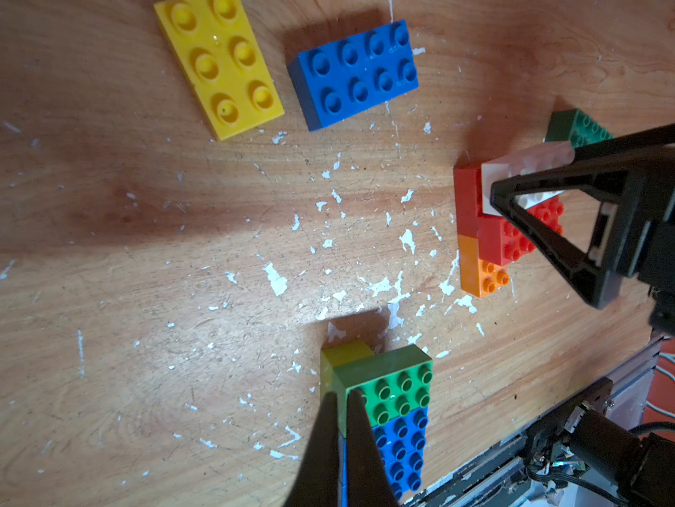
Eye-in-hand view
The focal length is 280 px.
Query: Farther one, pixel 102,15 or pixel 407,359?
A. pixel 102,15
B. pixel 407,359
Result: B
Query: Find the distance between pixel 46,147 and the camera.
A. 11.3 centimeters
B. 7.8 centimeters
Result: A
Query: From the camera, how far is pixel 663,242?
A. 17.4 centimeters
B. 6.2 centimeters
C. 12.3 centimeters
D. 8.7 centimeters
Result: C
